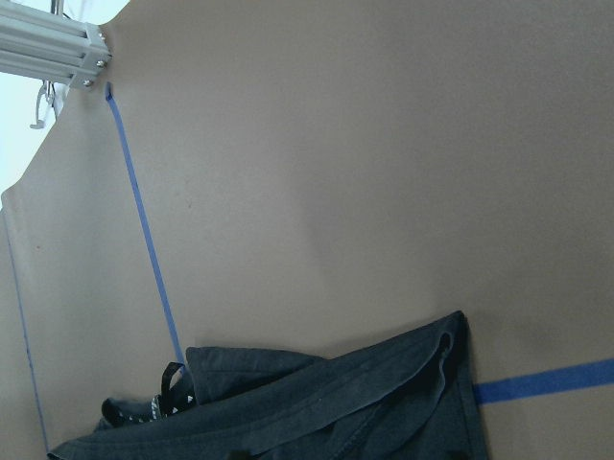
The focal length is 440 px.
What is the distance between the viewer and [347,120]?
26.5 centimetres

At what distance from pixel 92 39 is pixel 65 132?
0.15 m

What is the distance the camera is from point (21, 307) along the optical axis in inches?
26.35

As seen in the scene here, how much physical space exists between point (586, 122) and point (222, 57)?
0.25 metres

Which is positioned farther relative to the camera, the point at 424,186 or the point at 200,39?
the point at 200,39

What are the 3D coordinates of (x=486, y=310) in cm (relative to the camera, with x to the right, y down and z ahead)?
(8.7, 4.0, 21.6)

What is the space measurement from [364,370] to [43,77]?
418 mm

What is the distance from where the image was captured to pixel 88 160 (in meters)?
0.50

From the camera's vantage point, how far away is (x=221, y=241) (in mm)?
347

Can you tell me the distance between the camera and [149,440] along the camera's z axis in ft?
1.33

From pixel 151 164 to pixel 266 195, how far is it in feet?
0.51

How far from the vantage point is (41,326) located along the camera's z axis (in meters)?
0.62

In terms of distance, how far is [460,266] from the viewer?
0.22 metres

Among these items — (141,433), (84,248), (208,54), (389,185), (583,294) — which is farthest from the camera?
(84,248)

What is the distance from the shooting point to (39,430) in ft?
2.10

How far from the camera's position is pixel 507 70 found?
20.5 centimetres

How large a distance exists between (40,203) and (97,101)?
0.689 feet

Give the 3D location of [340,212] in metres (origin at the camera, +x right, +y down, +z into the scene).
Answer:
(0.020, -0.010, 0.272)

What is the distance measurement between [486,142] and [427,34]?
66mm

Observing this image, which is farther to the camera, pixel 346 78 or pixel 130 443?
pixel 130 443

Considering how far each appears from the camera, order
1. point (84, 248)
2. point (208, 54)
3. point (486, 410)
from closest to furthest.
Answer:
point (486, 410) → point (208, 54) → point (84, 248)

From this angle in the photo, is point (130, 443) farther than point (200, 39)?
Yes

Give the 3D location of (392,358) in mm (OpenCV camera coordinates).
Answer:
(46, 71, 241)
